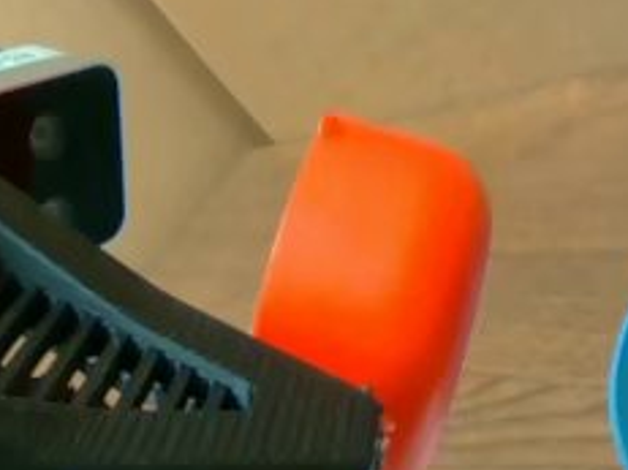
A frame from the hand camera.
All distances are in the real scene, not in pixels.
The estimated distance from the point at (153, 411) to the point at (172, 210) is 89 cm.
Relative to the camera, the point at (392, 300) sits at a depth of 11 cm.
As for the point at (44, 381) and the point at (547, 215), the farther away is the point at (547, 215).
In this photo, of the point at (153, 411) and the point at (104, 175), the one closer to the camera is the point at (153, 411).
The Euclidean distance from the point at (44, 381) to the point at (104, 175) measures 10 cm.
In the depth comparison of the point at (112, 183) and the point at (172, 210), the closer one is the point at (112, 183).
